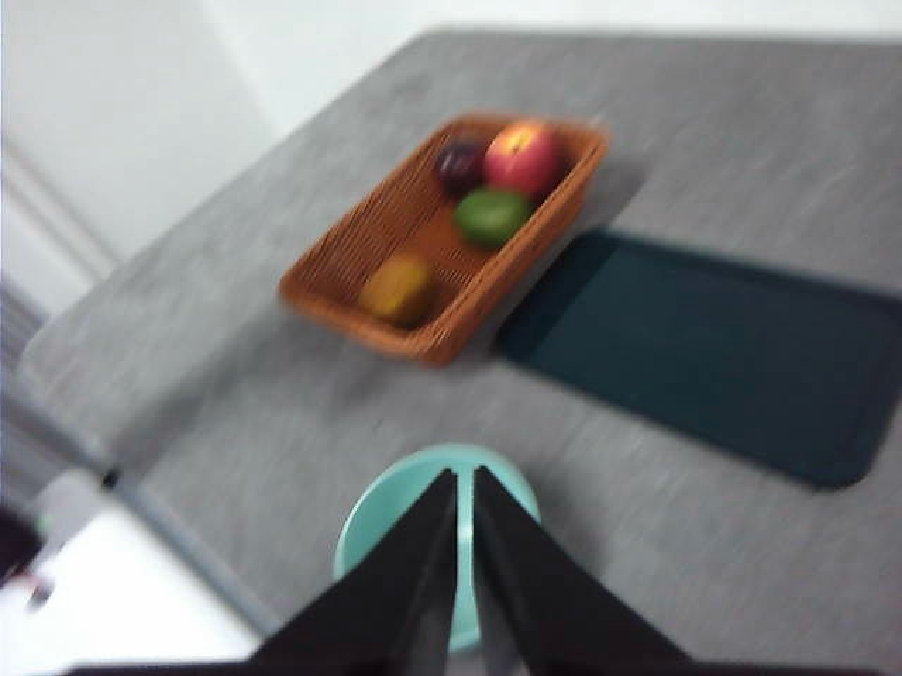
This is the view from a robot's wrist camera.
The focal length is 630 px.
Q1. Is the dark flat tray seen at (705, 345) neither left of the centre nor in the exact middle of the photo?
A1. Yes

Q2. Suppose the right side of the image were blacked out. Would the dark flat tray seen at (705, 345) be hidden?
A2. Yes

